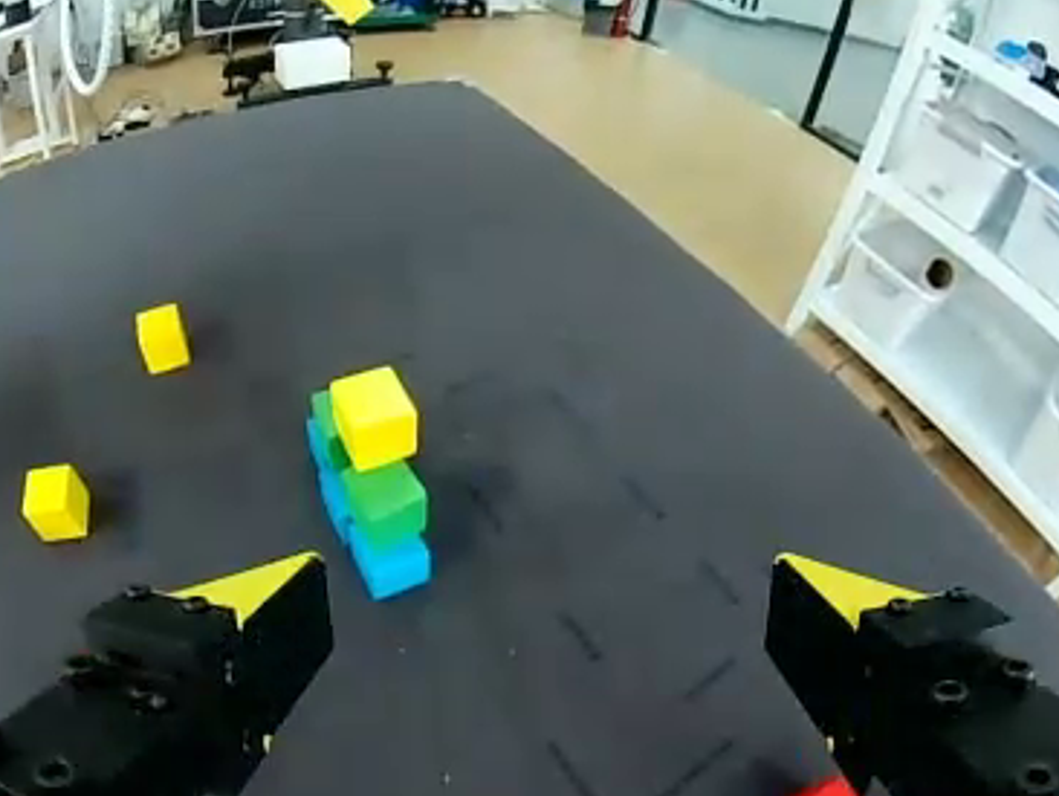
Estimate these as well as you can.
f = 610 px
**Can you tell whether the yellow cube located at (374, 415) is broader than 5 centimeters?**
no

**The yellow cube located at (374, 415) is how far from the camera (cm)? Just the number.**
24.8

